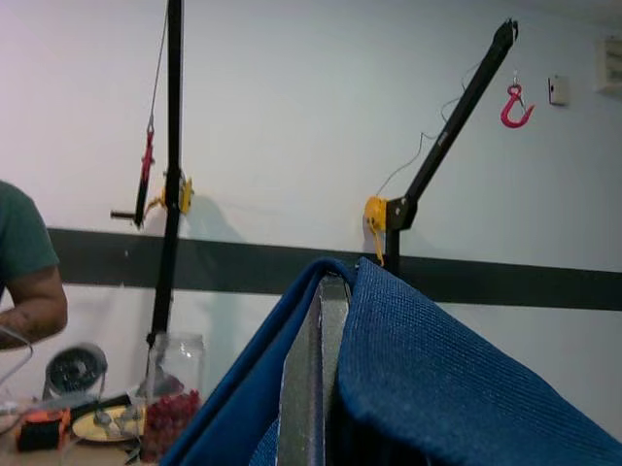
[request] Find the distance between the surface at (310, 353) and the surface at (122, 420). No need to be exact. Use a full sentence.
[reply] Measured point to point, the surface at (310, 353) and the surface at (122, 420) are 101 cm apart.
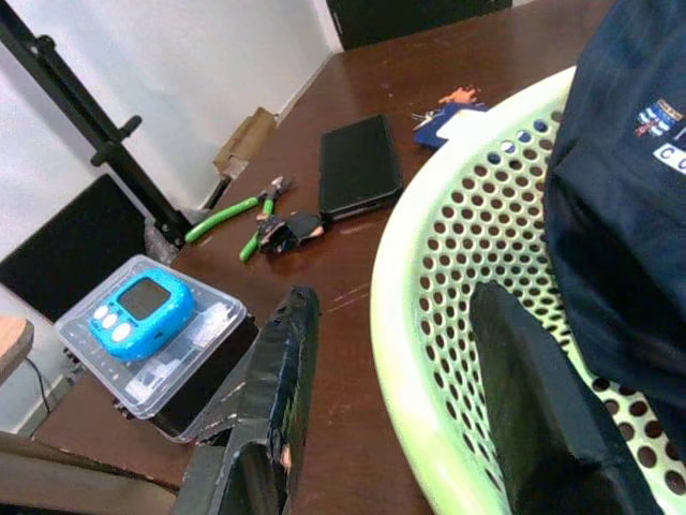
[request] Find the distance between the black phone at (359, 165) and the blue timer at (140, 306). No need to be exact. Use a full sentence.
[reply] Measured point to point, the black phone at (359, 165) and the blue timer at (140, 306) are 24 cm apart.
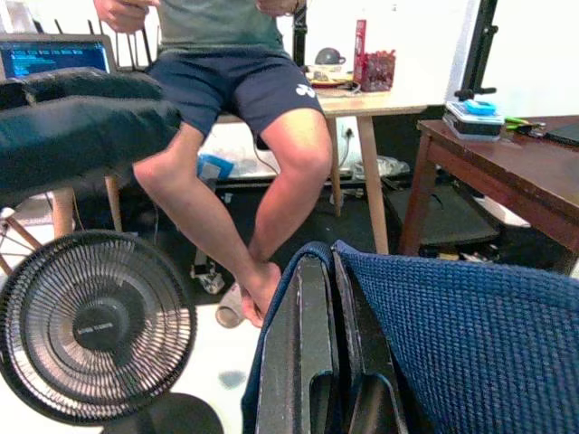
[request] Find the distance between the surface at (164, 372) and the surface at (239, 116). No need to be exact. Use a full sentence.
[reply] Measured point to point, the surface at (164, 372) and the surface at (239, 116) are 60 cm apart.
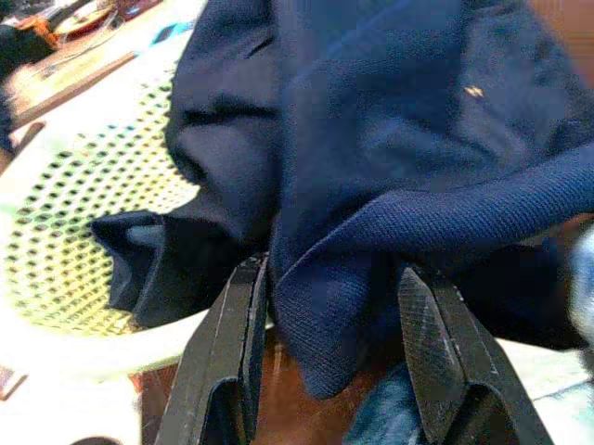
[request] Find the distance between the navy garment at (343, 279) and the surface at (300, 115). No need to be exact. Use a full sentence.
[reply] Measured point to point, the navy garment at (343, 279) and the surface at (300, 115) are 5 cm apart.
